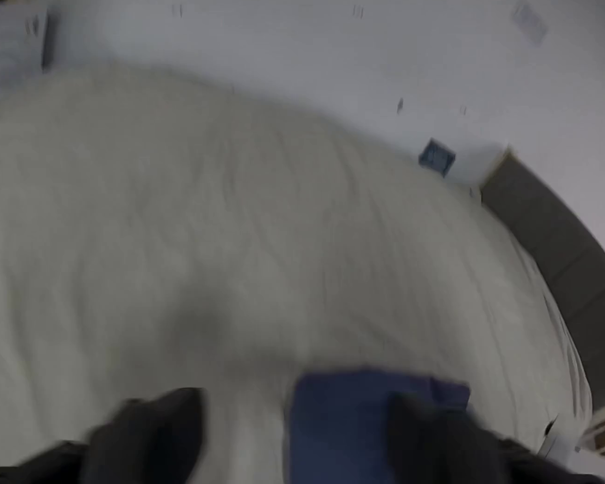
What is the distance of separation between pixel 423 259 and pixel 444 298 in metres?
0.08

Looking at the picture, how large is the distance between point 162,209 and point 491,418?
1.667 ft

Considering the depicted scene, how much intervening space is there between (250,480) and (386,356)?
0.615 ft

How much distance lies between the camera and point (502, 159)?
1.02 m

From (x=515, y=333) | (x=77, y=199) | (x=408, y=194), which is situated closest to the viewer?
(x=77, y=199)

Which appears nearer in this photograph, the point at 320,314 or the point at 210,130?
the point at 320,314

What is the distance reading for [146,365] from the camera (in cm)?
15.7

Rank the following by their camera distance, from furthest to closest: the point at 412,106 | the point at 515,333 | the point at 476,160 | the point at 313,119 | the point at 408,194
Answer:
the point at 476,160, the point at 412,106, the point at 313,119, the point at 408,194, the point at 515,333

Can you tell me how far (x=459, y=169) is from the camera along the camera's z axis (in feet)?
3.81

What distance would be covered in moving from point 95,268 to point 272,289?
17.1 cm

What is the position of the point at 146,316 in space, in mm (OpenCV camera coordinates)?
(-126, 57, 183)

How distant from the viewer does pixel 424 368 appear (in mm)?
271

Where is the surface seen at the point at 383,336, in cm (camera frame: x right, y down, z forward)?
(9.2, 10.5, 27.6)

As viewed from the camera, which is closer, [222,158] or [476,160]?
[222,158]

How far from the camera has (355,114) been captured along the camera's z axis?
1.01 meters

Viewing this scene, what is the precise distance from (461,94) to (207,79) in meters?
1.01

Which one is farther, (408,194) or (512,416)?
(408,194)

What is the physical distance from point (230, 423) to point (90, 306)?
14.6cm

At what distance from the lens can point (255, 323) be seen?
22.3cm

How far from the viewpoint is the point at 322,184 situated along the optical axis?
0.45m

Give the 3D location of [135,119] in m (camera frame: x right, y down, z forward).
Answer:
(-0.295, -0.230, 0.384)

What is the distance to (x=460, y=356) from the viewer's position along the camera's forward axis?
1.019 ft

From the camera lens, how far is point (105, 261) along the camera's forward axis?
0.646 feet
